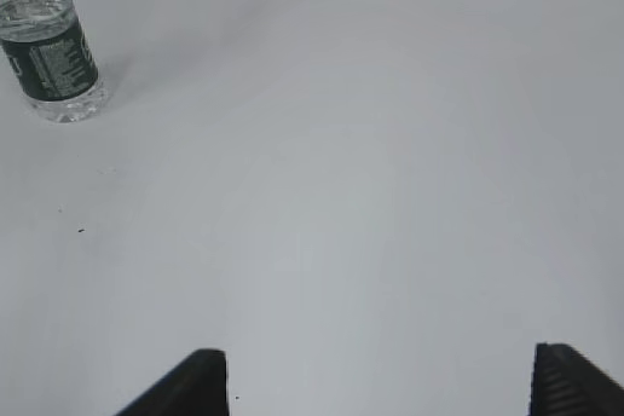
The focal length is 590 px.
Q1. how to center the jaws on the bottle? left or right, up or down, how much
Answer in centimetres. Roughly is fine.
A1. left 24, up 5

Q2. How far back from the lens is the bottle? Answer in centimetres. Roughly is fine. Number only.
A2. 43

